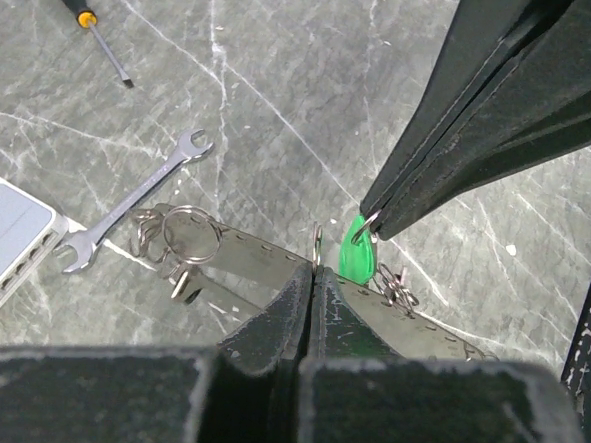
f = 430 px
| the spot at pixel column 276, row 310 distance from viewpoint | 10.2 centimetres. |
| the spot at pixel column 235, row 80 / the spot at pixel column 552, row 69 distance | 40.6 centimetres. |
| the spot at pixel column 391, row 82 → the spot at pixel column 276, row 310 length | 40.2 centimetres. |
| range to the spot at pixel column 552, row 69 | 8.4 centimetres. |
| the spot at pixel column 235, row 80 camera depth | 45.6 centimetres. |
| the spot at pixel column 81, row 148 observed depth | 42.6 centimetres. |
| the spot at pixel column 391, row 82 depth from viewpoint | 45.1 centimetres. |
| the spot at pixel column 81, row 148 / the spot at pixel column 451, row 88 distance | 40.5 centimetres. |
